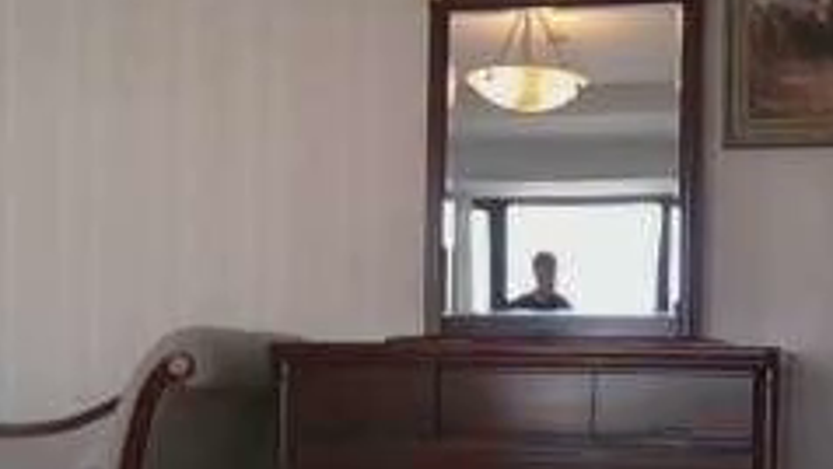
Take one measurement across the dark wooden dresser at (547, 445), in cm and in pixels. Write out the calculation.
True size ≈ 111.5 cm
Endpoints: (282, 436), (775, 453)
Apparent size = √((775 − 282)² + (453 − 436)²) = 493 px
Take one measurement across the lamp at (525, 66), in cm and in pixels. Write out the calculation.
True size ≈ 22.3 cm
Endpoints: (500, 47), (569, 100)
Apparent size = √((569 − 500)² + (100 − 47)²) = 87 px
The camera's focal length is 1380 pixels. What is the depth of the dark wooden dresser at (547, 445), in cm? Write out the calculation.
Depth = focal length × true size ÷ apparent size = 1380 × 111.5 ÷ 493 = 312.1 cm
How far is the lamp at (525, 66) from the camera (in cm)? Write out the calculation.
Depth = focal length × true size ÷ apparent size = 1380 × 22.3 ÷ 87 = 353.7 cm
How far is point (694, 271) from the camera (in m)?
3.372
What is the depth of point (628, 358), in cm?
296.6
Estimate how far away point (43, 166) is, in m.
3.715
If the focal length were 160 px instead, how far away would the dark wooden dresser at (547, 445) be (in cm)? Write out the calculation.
Depth = focal length × true size ÷ apparent size = 160 × 111.5 ÷ 493 = 36.2 cm
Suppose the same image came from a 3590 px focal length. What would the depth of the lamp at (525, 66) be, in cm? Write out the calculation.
Depth = focal length × true size ÷ apparent size = 3590 × 22.3 ÷ 87 = 920.2 cm
